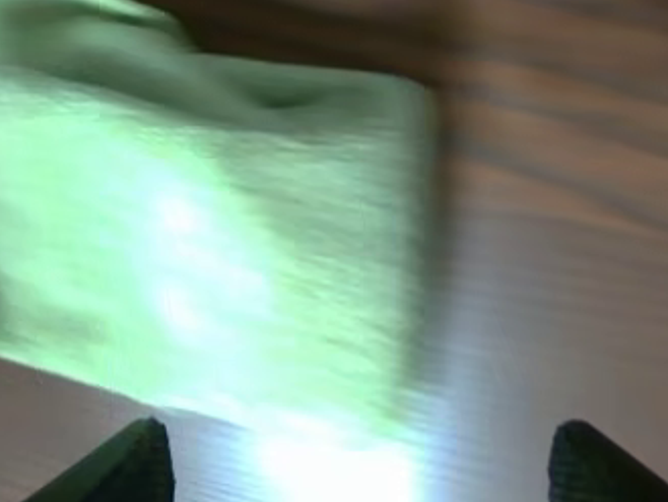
- If the end effector wanted to touch the cloth at (108, 141), how should it shift along each of its own axes?
- left 6.2 cm, up 2.3 cm, forward 8.7 cm
